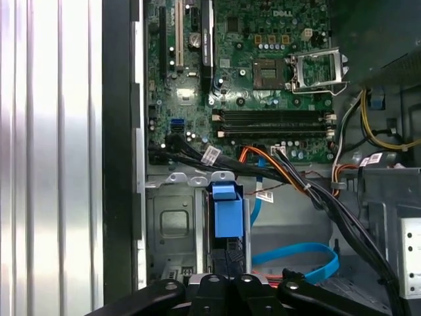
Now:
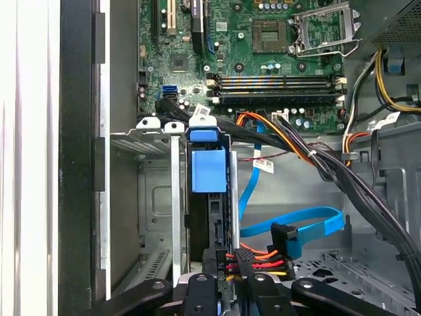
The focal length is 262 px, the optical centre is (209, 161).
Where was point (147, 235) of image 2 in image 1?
[156, 255]
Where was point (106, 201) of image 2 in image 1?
[143, 248]
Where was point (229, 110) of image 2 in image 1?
[232, 142]
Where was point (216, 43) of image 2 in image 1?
[221, 80]
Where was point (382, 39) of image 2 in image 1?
[367, 83]
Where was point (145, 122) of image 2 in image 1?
[172, 177]
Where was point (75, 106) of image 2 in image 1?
[117, 168]
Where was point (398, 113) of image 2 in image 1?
[380, 154]
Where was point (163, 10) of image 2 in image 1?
[171, 48]
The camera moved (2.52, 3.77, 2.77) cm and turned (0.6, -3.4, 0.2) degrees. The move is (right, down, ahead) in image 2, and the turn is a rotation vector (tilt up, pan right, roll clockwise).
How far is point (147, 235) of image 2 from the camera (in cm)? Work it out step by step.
Match in image 1: (156, 255)
Lens distortion: small
Corrected for the turn = (156, 255) rotated by (-0.6, 3.4, -0.2) degrees = (172, 257)
Shift in x = 172 - 147 = 25 px
Pixels from centre = 172 - 209 = -37 px
Depth = (focal length * move right - pixels from centre * move ahead) / shift = (262 * 2.52 - (-37) * 2.77) / 25 = (660.24 - (-102.49)) / 25 = 762.73 / 25 = 30.5 cm
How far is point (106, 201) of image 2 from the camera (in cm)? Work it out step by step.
Match in image 1: (143, 248)
Lens distortion: small
Corrected for the turn = (143, 248) rotated by (-0.6, 3.4, -0.2) degrees = (159, 250)
Shift in x = 159 - 106 = 53 px
Pixels from centre = 159 - 209 = -50 px
Depth = (focal length * move right - pixels from centre * move ahead) / shift = (262 * 2.52 - (-50) * 2.77) / 53 = (660.24 - (-138.5)) / 53 = 798.74 / 53 = 15.1 cm
